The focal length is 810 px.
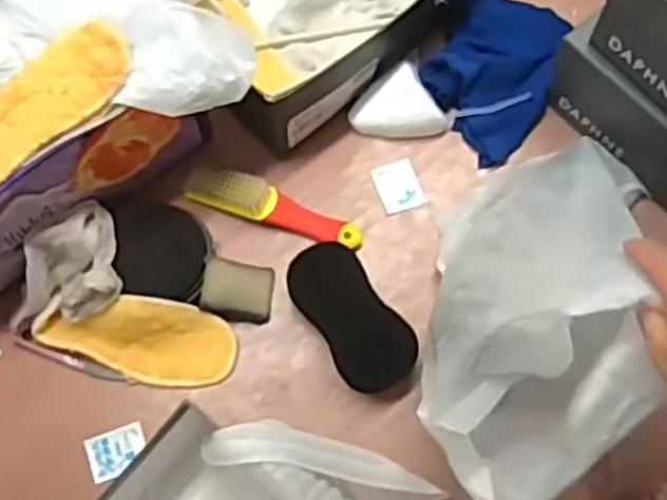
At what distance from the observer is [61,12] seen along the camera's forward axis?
23.21 inches

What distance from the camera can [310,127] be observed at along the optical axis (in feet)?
2.29

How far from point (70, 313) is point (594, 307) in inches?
15.77

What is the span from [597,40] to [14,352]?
0.53 m

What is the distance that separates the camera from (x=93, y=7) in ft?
1.93

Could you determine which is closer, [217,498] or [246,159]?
[217,498]

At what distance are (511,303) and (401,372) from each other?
0.511 feet

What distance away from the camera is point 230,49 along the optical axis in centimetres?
62.0

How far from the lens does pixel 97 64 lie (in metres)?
0.58

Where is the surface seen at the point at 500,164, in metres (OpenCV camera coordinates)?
(0.147, -0.075, 0.715)

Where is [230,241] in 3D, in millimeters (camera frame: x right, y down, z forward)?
(-88, -8, 698)

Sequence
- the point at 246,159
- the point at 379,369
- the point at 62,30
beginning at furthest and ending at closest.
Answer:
the point at 246,159 → the point at 379,369 → the point at 62,30

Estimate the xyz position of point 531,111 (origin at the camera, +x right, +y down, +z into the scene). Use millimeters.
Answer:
(174, -122, 717)

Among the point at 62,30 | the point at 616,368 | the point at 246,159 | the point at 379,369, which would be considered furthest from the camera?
the point at 246,159

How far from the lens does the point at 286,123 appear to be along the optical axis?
67.9 centimetres

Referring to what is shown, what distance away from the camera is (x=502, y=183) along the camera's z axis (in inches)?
27.00

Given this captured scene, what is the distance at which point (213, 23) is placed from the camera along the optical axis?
609mm

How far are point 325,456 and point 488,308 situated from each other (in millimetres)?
151

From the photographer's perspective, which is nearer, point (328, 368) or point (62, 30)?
point (62, 30)

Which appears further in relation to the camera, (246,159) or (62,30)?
(246,159)

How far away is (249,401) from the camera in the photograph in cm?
65.1

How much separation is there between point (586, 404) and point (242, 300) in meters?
0.29

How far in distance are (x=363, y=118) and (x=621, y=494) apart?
369mm
